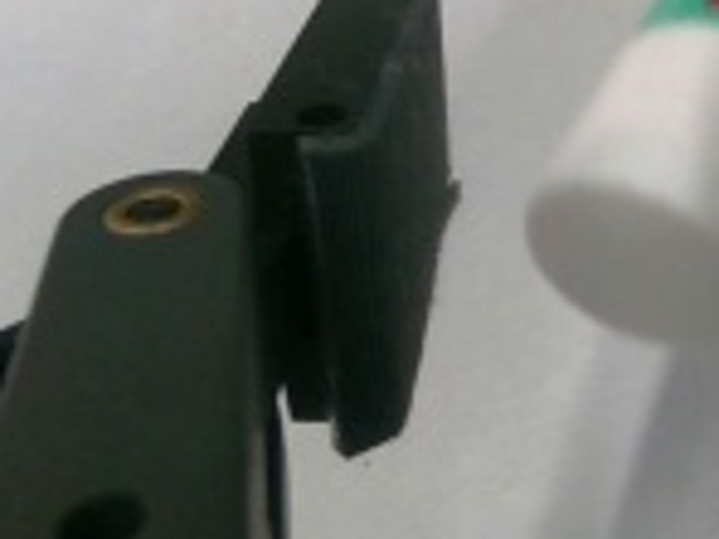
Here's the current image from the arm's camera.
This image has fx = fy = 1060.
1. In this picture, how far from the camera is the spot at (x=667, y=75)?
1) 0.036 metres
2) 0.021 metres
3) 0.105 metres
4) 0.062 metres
3)
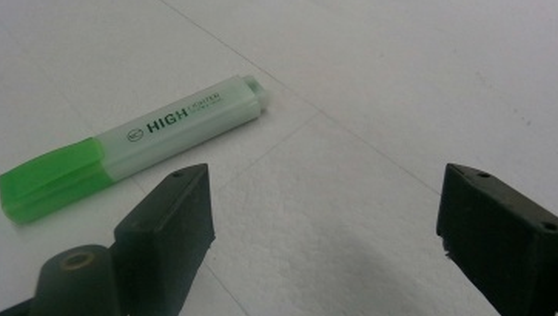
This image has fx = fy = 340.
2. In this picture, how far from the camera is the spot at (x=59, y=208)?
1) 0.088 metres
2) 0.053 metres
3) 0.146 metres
3)
